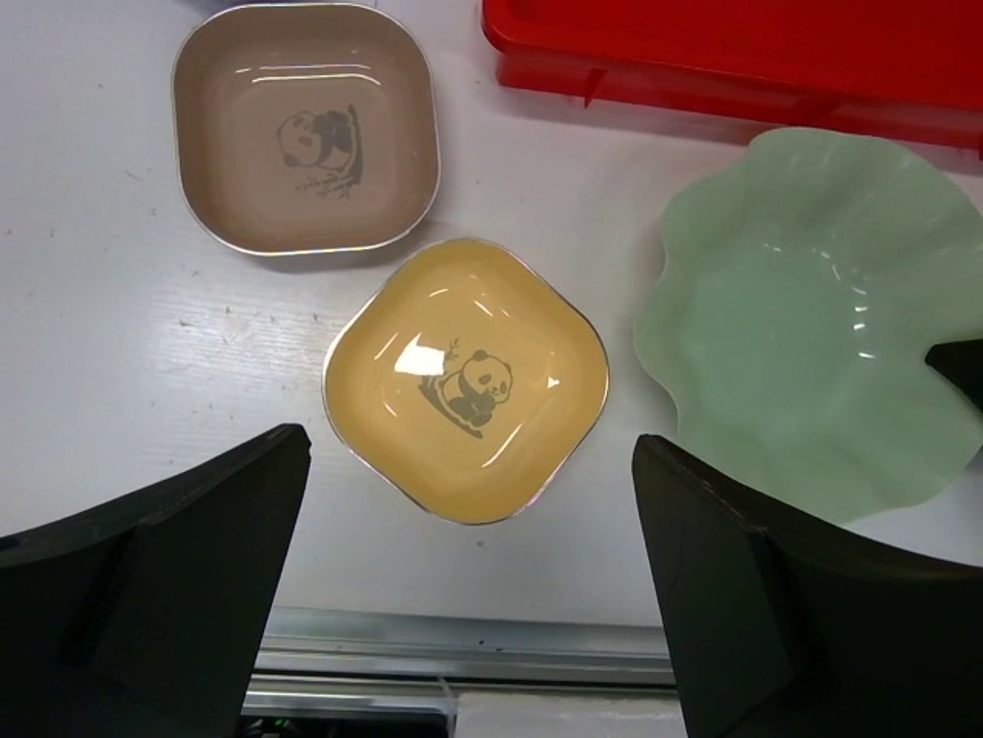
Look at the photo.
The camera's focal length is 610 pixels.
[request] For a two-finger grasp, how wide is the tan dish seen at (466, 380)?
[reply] 0.144 m
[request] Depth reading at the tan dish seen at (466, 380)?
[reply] 0.371 m
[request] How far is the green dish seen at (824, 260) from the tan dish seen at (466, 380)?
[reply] 0.257 m
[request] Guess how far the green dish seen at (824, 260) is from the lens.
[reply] 0.407 m
